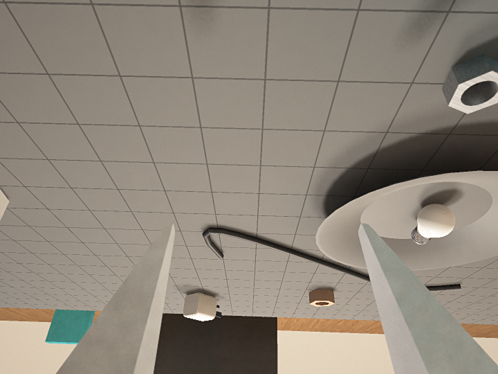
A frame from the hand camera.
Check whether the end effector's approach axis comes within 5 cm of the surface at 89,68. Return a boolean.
false
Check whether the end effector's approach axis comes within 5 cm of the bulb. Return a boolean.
false
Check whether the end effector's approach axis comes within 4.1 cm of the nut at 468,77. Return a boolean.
false
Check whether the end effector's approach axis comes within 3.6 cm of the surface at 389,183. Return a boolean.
false
